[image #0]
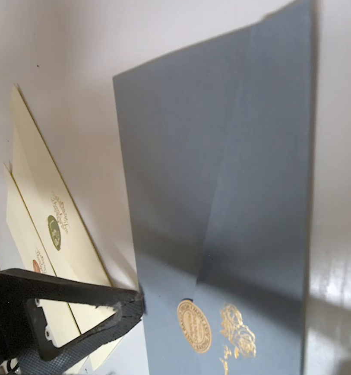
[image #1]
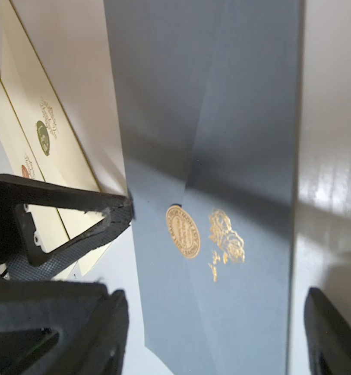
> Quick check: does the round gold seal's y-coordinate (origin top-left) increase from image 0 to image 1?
no
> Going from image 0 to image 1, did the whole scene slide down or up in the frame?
up
